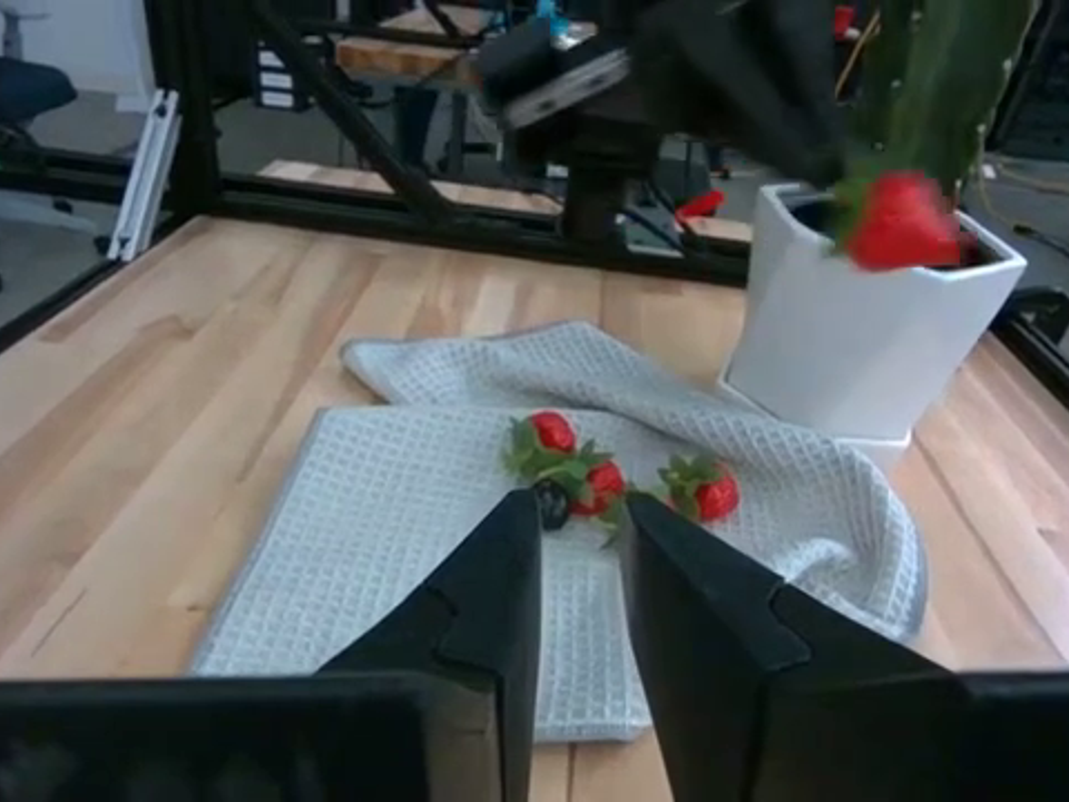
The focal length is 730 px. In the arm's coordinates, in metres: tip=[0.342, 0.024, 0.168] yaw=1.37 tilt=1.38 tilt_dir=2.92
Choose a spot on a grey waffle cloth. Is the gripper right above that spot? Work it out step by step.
Grey waffle cloth: pixel (395, 482)
Spot straight below the gripper: below the picture
Error right in the picture ≈ -0.061 m
Error up in the picture ≈ 0.216 m
Picture right, in the arm's axes = (cos(yaw), sin(yaw)) = (cos(1.37), sin(1.37)) = (0.199, 0.980)
Picture up, in the arm's axes = (-sin(yaw), cos(yaw)) = (-0.980, 0.199)
Move = error right × picture right + error up × picture up = -0.061 × (0.199, 0.980) + 0.216 × (-0.980, 0.199) = (-0.224, -0.017) m
New position = tip + move = (0.342, 0.024) + (-0.224, -0.017) = (0.118, 0.007) m
Distance to move = √((-0.224)² + (-0.017)²) = 0.225 m
Lined up (within 0.02 m)? 0.225 ≥ 0.02, so no
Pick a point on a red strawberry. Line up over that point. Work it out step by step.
Red strawberry: pixel (905, 237)
Spot straight below the gripper: below the picture
Error right in the picture ≈ 0.112 m
Error up in the picture ≈ 0.142 m
Picture right, in the arm's axes = (cos(yaw), sin(yaw)) = (cos(1.37), sin(1.37)) = (0.199, 0.980)
Picture up, in the arm's axes = (-sin(yaw), cos(yaw)) = (-0.980, 0.199)
Move = error right × picture right + error up × picture up = 0.112 × (0.199, 0.980) + 0.142 × (-0.980, 0.199) = (-0.117, 0.138) m
New position = tip + move = (0.342, 0.024) + (-0.117, 0.138) = (0.225, 0.162) m
Distance to move = √((-0.117)² + 0.138²) = 0.181 m
Lined up already (within 0.02 m)? 0.181 ≥ 0.02, so no
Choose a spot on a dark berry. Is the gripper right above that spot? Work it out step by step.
Dark berry: pixel (555, 500)
Spot straight below the gripper: below the picture
Error right in the picture ≈ 0.021 m
Error up in the picture ≈ 0.197 m
Picture right, in the arm's axes = (cos(yaw), sin(yaw)) = (cos(1.37), sin(1.37)) = (0.199, 0.980)
Picture up, in the arm's axes = (-sin(yaw), cos(yaw)) = (-0.980, 0.199)
Move = error right × picture right + error up × picture up = 0.021 × (0.199, 0.980) + 0.197 × (-0.980, 0.199) = (-0.189, 0.060) m
New position = tip + move = (0.342, 0.024) + (-0.189, 0.060) = (0.153, 0.084) m
Distance to move = √((-0.189)² + 0.060²) = 0.198 m
Lined up (within 0.02 m)? 0.198 ≥ 0.02, so no
